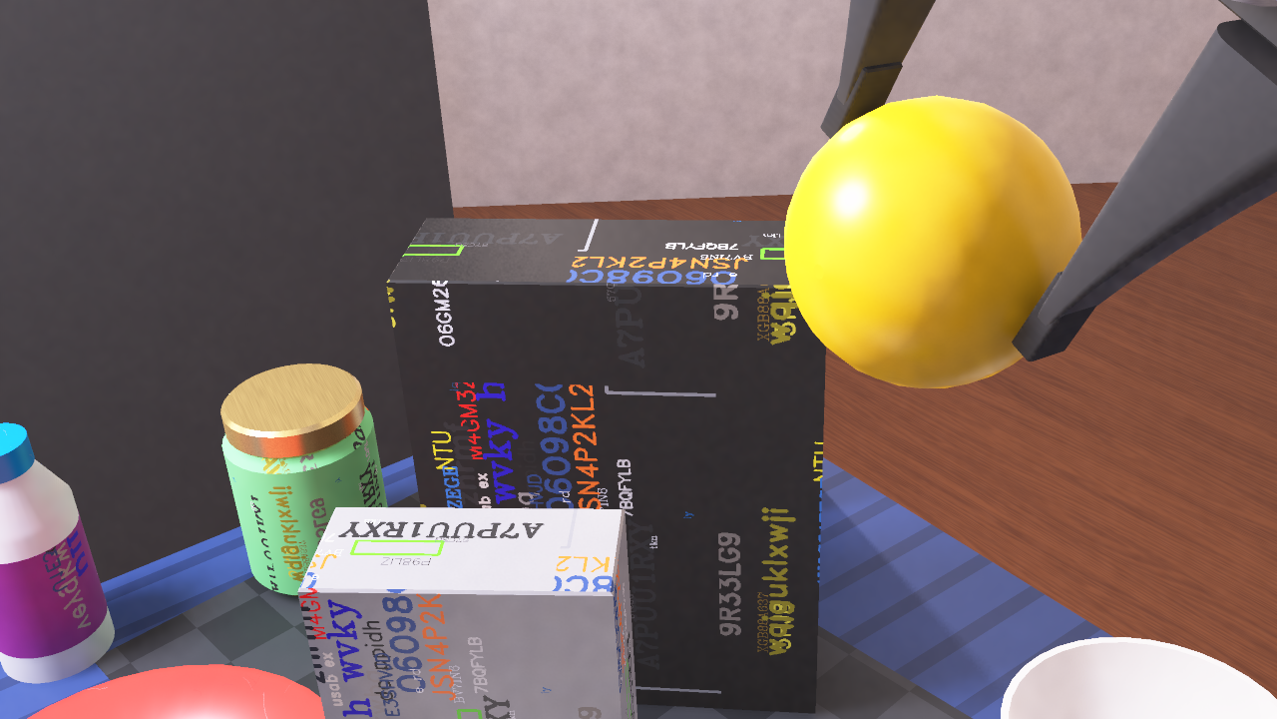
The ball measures 5.8cm across.
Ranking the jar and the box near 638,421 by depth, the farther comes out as the jar.
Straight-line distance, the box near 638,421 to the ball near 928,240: 24.6cm.
